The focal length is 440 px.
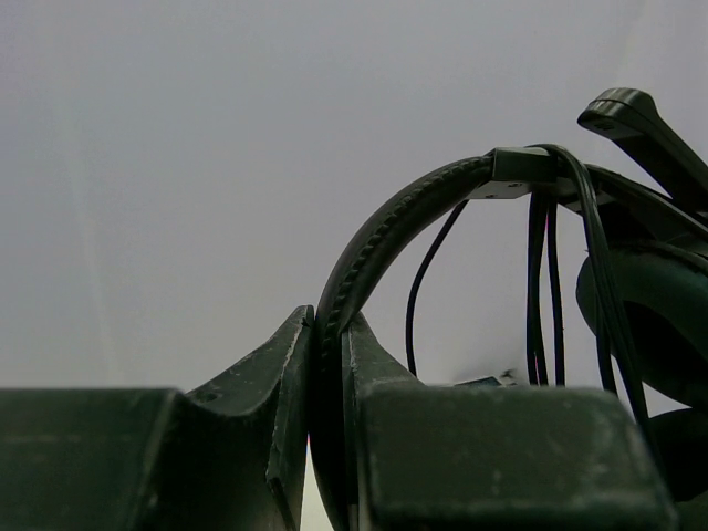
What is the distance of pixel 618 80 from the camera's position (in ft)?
2.359

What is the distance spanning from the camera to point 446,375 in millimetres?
932

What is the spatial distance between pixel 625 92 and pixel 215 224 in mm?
534

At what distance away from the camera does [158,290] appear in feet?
1.993

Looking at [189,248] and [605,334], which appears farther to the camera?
[189,248]

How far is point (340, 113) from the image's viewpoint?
1.930ft

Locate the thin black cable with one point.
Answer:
(535, 277)

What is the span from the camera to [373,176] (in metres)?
0.650

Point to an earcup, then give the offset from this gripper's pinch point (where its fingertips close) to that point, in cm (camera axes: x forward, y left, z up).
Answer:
(653,321), offset (0.6, -11.7, -0.2)

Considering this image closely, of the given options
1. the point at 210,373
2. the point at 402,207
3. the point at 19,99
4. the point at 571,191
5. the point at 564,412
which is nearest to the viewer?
the point at 564,412

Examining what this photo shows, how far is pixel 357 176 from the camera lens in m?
0.641

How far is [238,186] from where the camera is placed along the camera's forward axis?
583 mm

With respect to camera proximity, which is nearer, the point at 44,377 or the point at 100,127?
the point at 100,127

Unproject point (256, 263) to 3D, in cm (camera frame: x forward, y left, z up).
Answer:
(64.6, 13.3, 0.9)

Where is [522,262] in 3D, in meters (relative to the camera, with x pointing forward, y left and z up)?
(0.857, -0.350, 0.014)

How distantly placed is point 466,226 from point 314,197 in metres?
0.288

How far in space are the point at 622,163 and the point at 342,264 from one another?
787mm

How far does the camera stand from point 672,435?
0.159 m

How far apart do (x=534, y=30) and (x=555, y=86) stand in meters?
0.102
